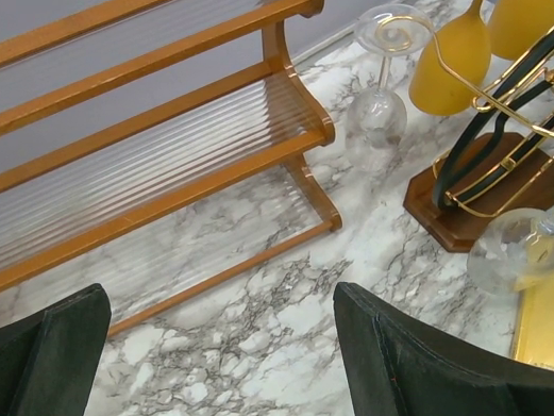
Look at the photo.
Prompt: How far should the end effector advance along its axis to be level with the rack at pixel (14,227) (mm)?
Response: 224 millimeters

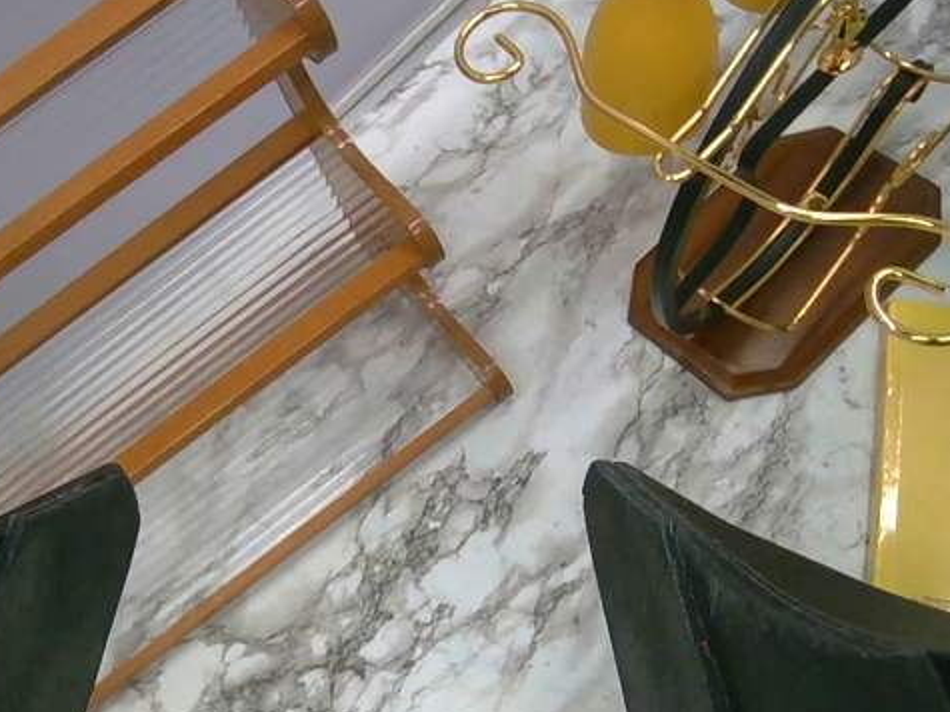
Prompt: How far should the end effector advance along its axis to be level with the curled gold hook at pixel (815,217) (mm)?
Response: 152 millimeters

